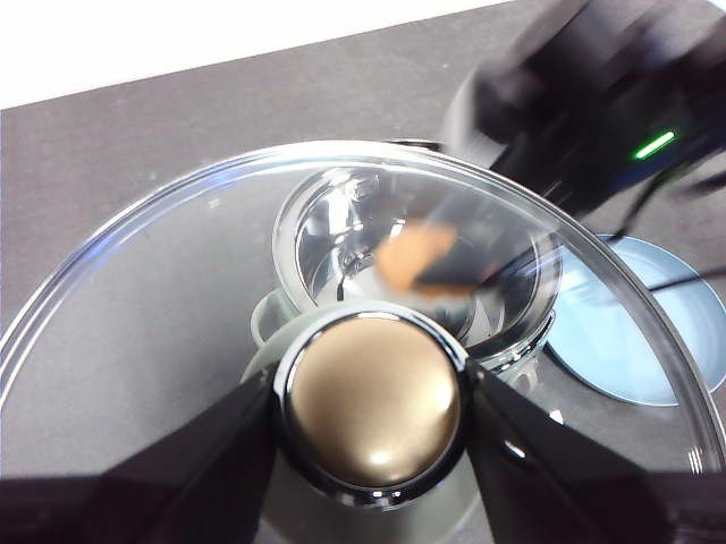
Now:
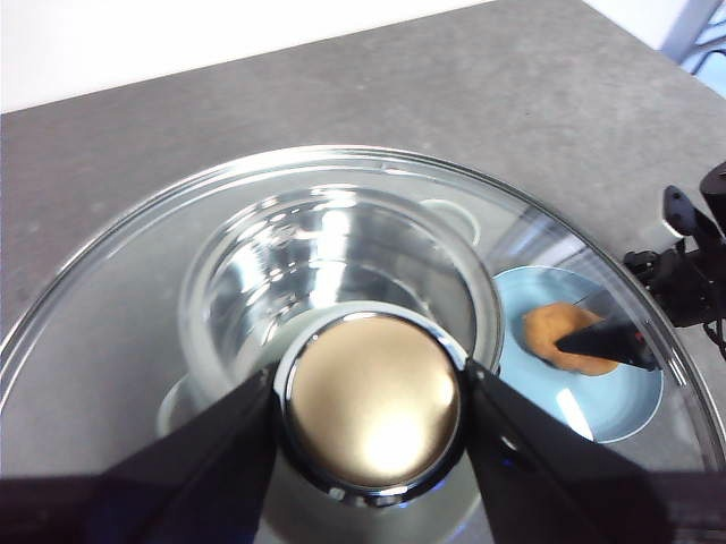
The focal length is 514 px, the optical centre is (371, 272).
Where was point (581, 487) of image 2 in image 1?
on the gripper
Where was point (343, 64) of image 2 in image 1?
[430, 44]
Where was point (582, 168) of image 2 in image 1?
hidden
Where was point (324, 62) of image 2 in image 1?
[412, 43]
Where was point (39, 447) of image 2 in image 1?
[148, 351]
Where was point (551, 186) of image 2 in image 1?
hidden
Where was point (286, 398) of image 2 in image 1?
moved
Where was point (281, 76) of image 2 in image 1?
[371, 54]
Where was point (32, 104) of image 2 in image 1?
[154, 74]
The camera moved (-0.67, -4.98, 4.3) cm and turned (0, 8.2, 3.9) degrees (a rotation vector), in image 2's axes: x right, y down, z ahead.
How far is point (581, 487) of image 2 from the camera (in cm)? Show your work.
In image 1: it moves with the camera, so can't triangulate
Depth ≈ 7.1 cm
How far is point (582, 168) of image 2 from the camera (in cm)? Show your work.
In image 1: hidden, so can't triangulate
Depth ≈ 72.2 cm
